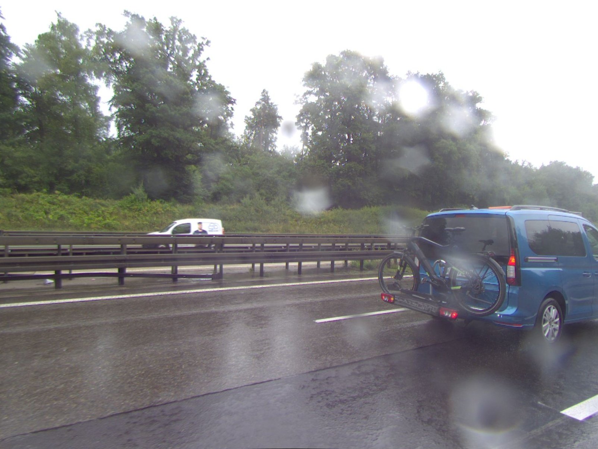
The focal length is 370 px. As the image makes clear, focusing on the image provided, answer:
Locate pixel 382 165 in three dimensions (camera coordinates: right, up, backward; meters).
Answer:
(13.07, 8.85, -57.59)

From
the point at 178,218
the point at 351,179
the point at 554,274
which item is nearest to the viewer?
the point at 554,274

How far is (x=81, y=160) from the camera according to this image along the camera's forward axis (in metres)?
38.9

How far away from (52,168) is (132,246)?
1364 inches

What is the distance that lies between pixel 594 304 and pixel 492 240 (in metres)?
2.91

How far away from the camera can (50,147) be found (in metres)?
37.7

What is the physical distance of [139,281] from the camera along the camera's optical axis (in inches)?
366

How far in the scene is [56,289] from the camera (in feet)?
26.6

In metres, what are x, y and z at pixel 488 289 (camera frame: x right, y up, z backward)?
(2.15, -0.71, -4.20)

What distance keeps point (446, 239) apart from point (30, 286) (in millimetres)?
9142

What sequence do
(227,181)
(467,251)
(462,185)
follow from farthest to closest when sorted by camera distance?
(462,185)
(227,181)
(467,251)

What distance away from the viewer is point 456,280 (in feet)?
14.5

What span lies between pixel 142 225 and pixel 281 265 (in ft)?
79.0

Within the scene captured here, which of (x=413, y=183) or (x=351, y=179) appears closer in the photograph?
(x=351, y=179)

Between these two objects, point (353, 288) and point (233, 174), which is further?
point (233, 174)

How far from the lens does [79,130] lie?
39346mm

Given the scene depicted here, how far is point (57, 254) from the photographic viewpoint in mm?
8183

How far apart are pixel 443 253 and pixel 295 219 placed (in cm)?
3843

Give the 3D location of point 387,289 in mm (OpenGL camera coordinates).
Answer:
(1226, -865, -5114)

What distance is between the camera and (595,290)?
5.54 meters

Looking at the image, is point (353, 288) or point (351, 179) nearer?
point (353, 288)

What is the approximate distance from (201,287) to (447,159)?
65.7 meters

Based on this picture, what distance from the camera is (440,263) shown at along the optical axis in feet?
14.9
